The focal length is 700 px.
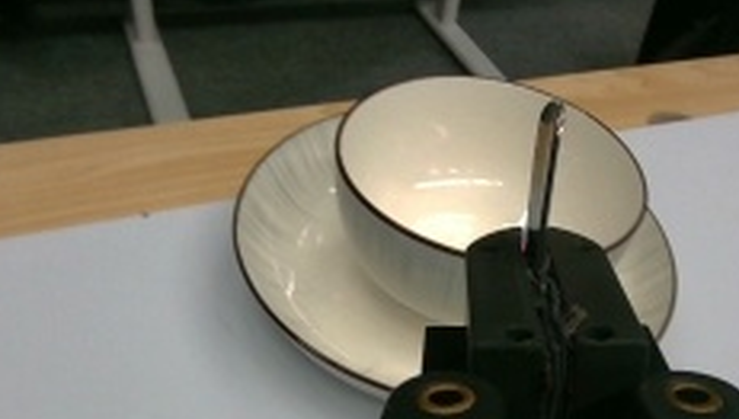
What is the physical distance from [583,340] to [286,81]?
1.572 metres

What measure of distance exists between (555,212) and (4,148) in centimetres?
27.6

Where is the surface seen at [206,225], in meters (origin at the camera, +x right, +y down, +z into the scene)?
(-0.070, 0.008, 0.318)

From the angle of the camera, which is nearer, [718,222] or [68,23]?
[718,222]

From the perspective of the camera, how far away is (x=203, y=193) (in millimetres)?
364

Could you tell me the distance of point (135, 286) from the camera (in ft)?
0.944

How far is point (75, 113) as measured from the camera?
145.4 cm

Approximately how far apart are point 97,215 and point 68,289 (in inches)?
2.67

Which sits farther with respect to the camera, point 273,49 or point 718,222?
point 273,49

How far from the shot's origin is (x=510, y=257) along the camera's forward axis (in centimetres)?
11.1

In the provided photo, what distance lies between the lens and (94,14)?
5.801ft

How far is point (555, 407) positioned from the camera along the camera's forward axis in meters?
0.079

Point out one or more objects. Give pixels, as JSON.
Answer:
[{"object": "thin metal handle", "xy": [545, 183]}]

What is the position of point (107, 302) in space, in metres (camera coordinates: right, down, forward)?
(-0.099, 0.036, 0.281)

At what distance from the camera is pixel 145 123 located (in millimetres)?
1449

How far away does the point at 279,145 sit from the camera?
1.021 feet

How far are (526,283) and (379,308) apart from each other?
0.183 metres

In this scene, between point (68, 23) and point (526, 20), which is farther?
point (526, 20)
